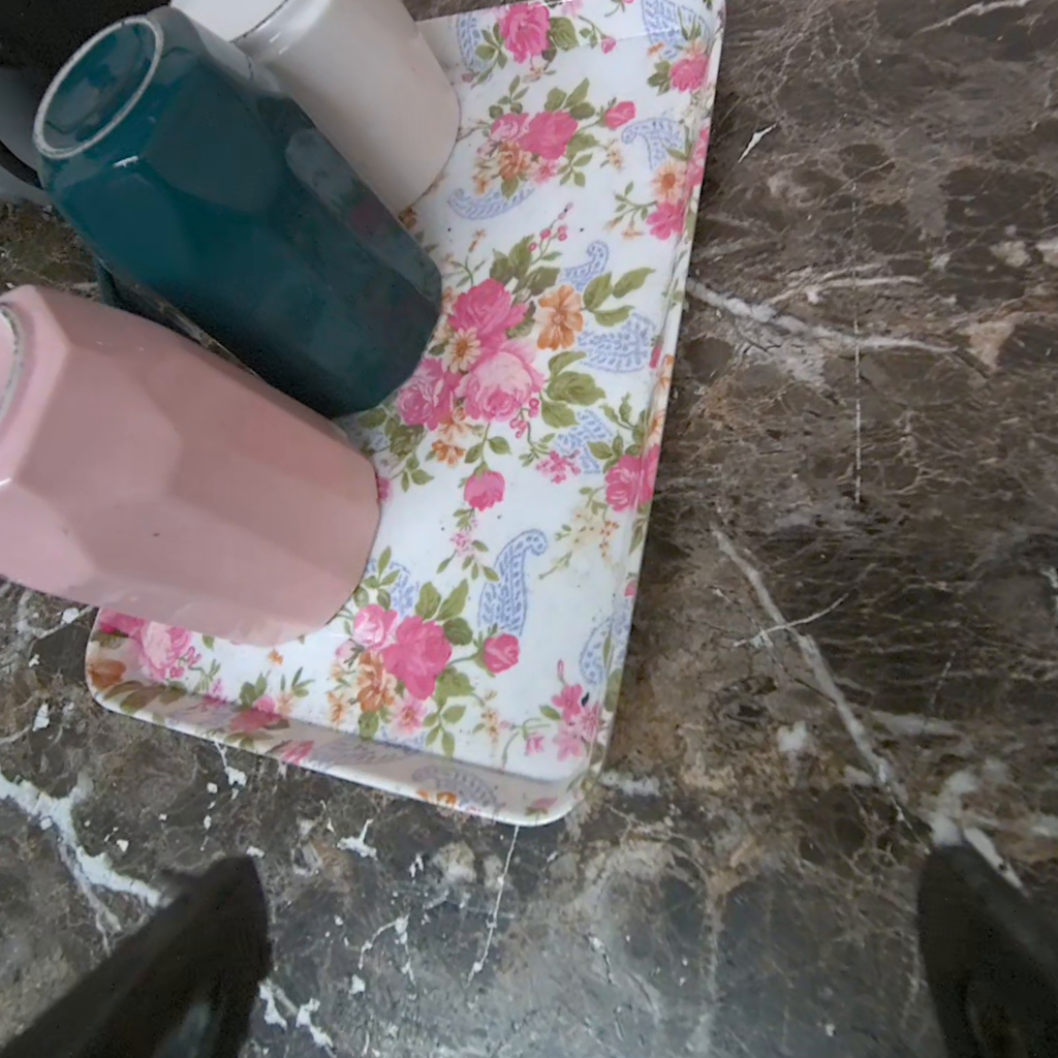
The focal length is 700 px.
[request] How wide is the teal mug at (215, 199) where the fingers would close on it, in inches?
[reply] Probably around 2.6 inches.
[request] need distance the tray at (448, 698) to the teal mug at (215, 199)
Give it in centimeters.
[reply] Somewhere around 15.5 centimeters.
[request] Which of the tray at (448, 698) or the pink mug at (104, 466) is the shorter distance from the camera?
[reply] The nearer one is the pink mug.
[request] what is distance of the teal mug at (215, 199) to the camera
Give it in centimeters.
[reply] It's about 19.5 centimeters away.
